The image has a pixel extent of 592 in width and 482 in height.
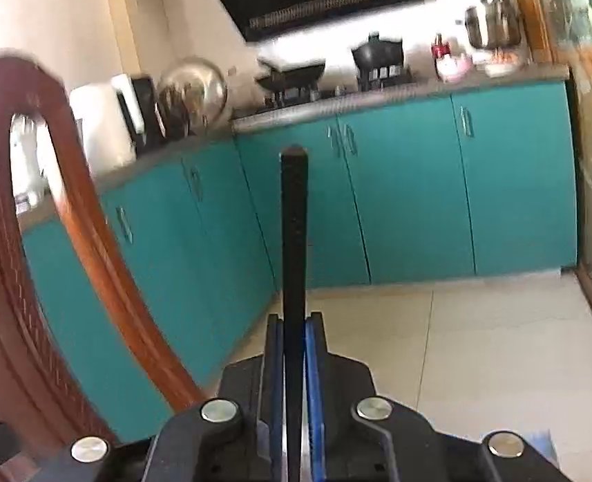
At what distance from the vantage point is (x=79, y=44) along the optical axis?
4.876 ft

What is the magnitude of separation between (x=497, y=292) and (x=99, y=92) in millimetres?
1552

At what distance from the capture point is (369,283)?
1.73 meters

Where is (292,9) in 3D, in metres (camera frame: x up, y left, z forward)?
(1.064, 0.016, 1.757)

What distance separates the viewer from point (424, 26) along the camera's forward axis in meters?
1.67

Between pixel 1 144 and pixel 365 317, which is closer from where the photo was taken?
pixel 1 144

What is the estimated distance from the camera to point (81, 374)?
0.88 metres

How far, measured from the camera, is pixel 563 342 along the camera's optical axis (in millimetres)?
1133

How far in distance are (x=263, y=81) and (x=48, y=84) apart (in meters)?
1.43

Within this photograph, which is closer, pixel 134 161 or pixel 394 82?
pixel 134 161

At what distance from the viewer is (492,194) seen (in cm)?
141.3

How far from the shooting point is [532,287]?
1.46 meters

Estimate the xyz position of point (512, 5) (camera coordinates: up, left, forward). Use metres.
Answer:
(1.017, -0.952, 1.473)

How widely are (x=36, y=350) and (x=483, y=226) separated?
58.59 inches

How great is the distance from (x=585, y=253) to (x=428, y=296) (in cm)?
65.3

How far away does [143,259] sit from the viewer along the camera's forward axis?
1.14 metres

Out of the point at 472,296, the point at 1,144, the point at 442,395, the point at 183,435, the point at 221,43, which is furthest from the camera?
the point at 221,43

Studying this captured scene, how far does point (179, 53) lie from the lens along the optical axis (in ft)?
6.78

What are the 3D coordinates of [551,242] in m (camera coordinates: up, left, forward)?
(-0.015, -0.967, 1.404)

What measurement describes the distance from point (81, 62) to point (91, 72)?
6.8 centimetres

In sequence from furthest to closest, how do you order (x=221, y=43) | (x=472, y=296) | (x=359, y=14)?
1. (x=221, y=43)
2. (x=359, y=14)
3. (x=472, y=296)

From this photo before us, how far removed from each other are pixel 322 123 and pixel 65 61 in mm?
1070

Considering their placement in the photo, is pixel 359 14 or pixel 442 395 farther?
pixel 359 14
